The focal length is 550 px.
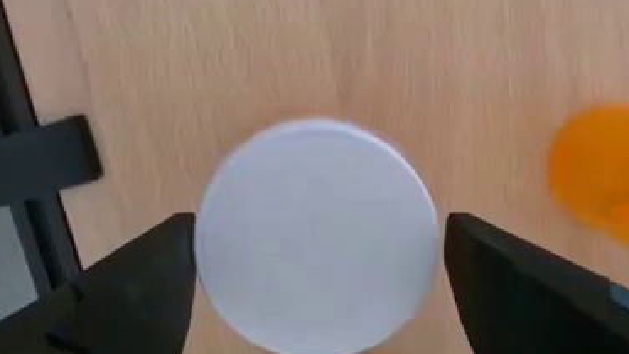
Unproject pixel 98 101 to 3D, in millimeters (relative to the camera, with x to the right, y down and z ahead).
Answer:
(-64, -22, 156)

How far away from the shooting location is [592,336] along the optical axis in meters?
0.068

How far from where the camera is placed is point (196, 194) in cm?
16.5

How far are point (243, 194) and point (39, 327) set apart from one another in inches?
1.60

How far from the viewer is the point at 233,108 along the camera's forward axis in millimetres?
160

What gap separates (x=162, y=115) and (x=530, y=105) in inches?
4.33

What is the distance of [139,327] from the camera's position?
7.3 cm

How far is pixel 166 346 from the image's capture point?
0.279ft

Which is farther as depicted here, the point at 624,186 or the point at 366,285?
the point at 624,186

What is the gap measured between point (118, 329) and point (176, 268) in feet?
0.074

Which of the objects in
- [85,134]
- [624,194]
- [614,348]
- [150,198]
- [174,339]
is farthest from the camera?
[85,134]

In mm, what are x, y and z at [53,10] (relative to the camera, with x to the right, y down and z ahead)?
(-83, -53, 164)

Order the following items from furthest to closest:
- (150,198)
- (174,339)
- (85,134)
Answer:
(85,134)
(150,198)
(174,339)

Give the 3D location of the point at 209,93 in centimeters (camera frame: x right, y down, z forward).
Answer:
(-3.1, -2.5, 15.8)

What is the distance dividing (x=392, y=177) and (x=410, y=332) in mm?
101

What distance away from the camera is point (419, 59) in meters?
0.161

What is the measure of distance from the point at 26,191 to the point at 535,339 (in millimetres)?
175

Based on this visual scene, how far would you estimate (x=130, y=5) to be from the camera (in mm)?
151

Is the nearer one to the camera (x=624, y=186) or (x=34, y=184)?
(x=624, y=186)

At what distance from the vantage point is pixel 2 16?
175 mm

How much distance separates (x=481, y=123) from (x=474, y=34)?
0.027 m

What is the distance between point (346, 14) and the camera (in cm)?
15.7

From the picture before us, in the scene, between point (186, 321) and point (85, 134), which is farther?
point (85, 134)
